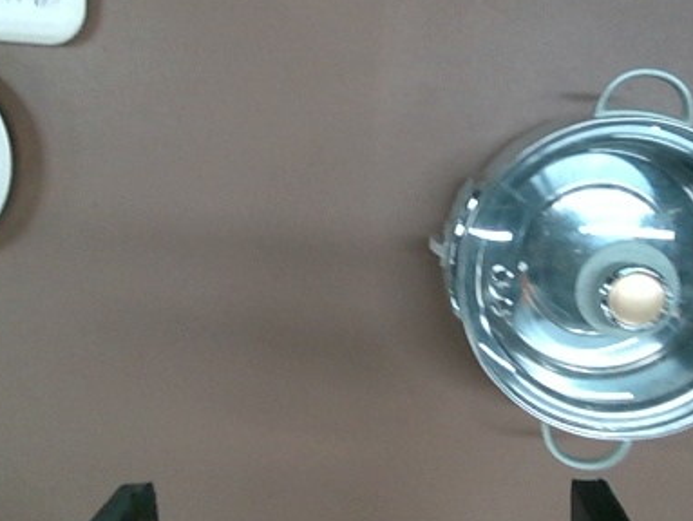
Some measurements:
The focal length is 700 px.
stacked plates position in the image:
no stacked plates in this image
